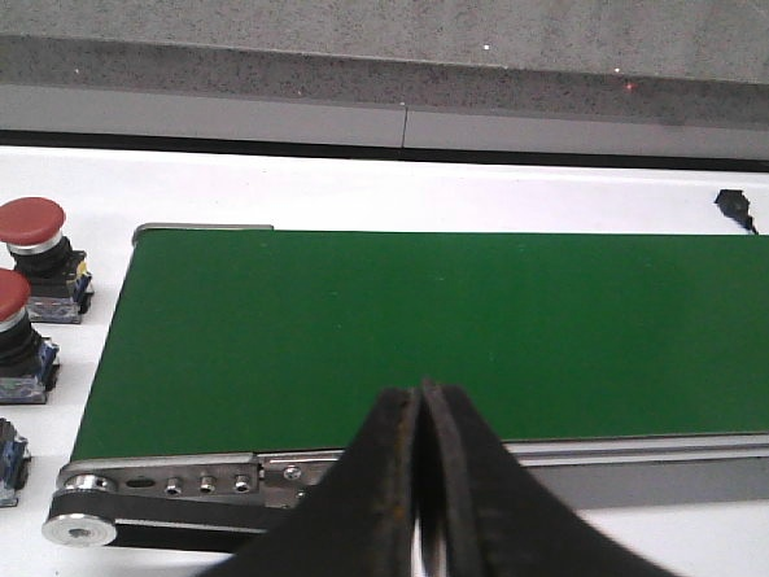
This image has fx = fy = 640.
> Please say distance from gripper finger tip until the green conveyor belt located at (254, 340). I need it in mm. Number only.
226
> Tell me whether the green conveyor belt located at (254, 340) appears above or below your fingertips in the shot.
above
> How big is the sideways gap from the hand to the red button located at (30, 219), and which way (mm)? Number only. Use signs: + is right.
-211
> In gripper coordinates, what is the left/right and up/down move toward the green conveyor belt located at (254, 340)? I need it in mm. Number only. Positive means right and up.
-79, -69
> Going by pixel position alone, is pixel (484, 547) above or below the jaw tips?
below
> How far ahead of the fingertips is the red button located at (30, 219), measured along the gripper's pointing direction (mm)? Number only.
256
